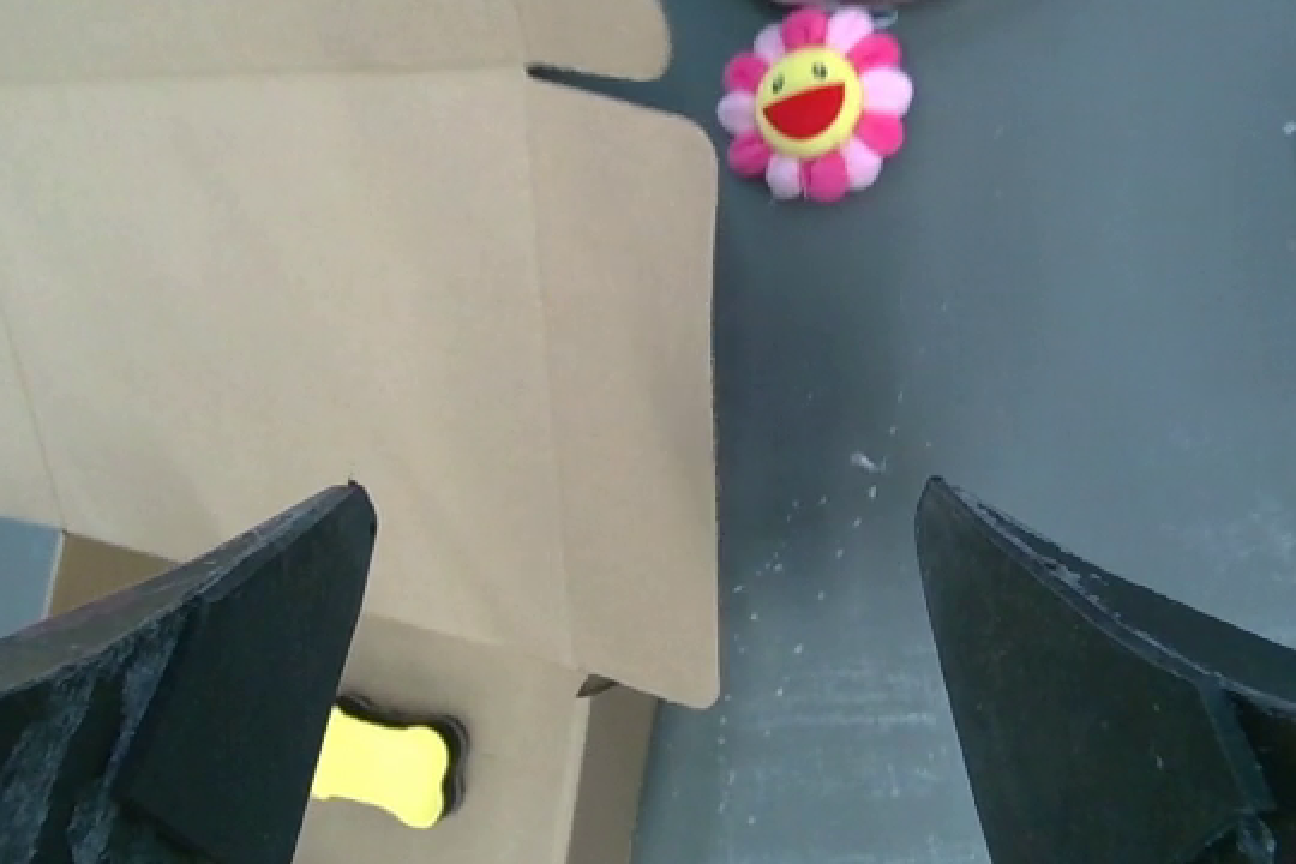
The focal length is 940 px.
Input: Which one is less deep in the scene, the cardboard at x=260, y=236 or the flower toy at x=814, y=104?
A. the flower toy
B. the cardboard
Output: B.
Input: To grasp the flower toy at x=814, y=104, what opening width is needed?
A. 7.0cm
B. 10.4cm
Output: A.
